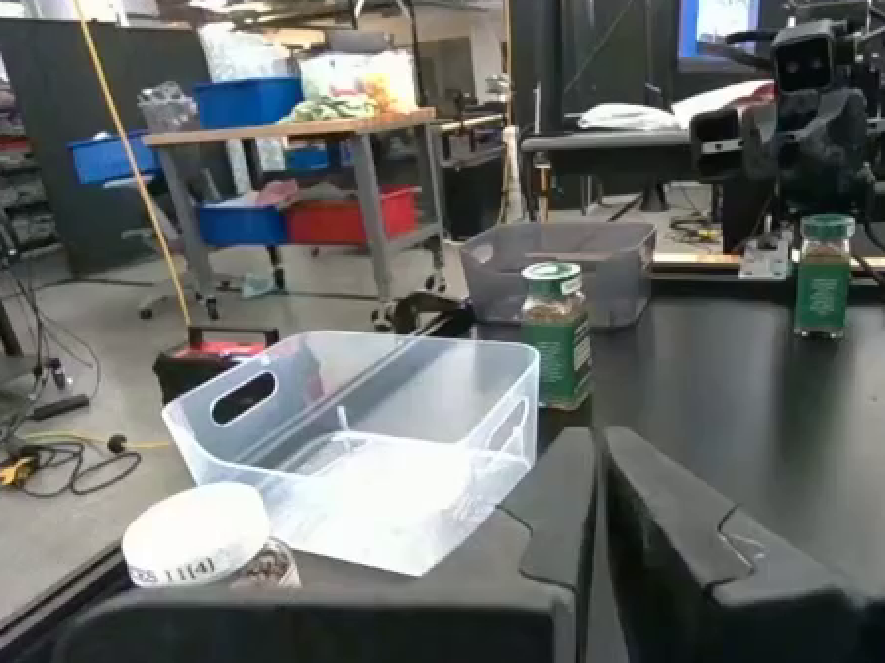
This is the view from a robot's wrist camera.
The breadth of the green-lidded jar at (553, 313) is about 5cm.
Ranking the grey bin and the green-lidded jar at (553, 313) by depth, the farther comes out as the grey bin.
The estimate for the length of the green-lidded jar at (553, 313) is 11cm.
